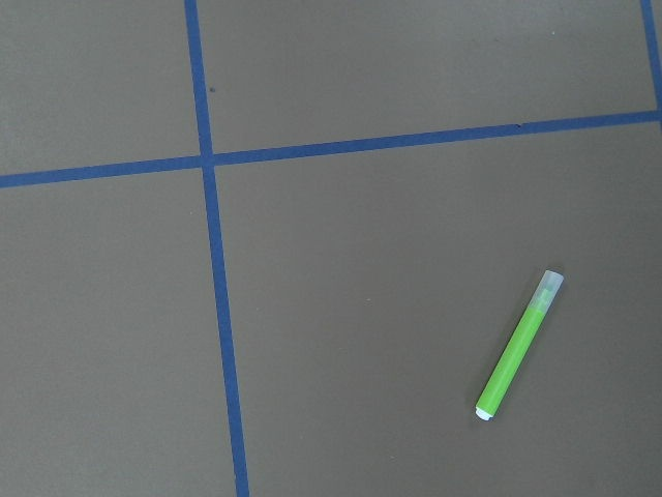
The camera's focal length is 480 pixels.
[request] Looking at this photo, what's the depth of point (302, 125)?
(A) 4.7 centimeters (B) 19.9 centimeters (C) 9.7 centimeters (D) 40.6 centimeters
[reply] D
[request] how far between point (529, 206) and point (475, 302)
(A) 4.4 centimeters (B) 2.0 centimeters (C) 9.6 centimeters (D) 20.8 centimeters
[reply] C
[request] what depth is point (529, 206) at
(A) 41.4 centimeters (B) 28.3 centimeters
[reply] A
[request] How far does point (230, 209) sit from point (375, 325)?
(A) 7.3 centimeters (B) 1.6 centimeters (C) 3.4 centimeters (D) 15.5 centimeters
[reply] D
